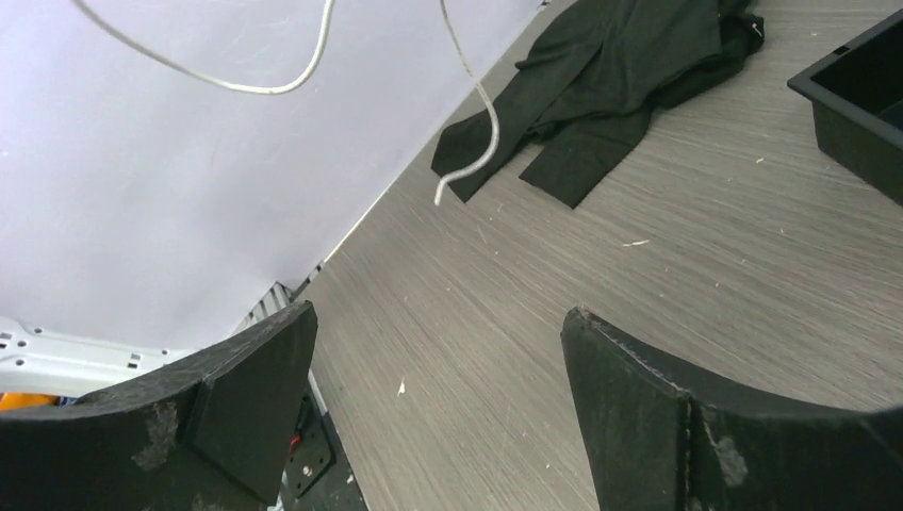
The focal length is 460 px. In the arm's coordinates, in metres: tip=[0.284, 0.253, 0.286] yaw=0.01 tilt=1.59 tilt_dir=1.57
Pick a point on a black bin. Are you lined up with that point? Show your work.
Black bin: at (851, 84)
Going straight down, the gripper lands at: (665, 497)
Gap right in the image ≈ 0.222 m
Gap up in the image ≈ 0.231 m
Image right, in the arm's axes = (cos(yaw), sin(yaw)) = (cos(0.01), sin(0.01)) = (1.000, 0.010)
Image up, in the arm's axes = (-sin(yaw), cos(yaw)) = (-0.010, 1.000)
Move = gap right * image right + gap up * image up = 0.222 * (1.000, 0.010) + 0.231 * (-0.010, 1.000) = (0.220, 0.233) m
New position = tip + move = (0.284, 0.253) + (0.220, 0.233) = (0.504, 0.486) m
Length of the move = sqrt(0.220^2 + 0.233^2) = 0.320 m
Lined up (within 0.02 m)? 0.320 >= 0.02, so no
